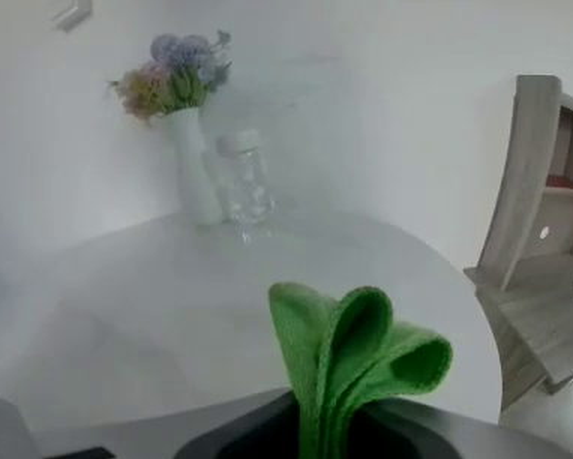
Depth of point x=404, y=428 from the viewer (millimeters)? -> 48 millimeters
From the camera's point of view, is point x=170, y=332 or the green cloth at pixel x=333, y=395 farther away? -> Point x=170, y=332
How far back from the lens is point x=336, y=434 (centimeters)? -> 6.2 centimeters
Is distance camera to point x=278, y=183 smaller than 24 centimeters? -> No
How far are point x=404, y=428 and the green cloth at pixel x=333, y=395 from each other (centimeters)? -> 2.8 centimeters
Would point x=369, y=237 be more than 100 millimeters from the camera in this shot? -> Yes
